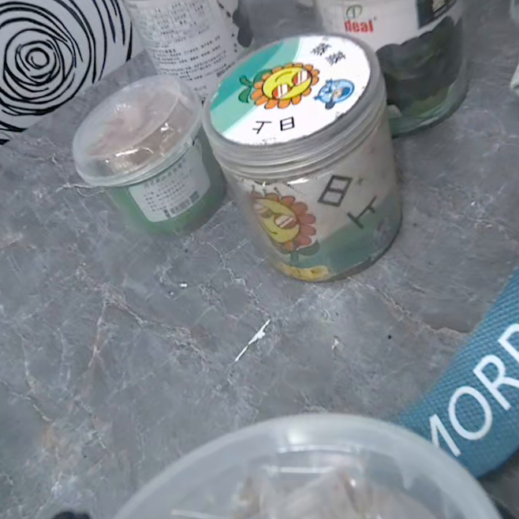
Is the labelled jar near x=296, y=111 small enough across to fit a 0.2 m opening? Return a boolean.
true

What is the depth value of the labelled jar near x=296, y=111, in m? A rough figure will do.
0.23

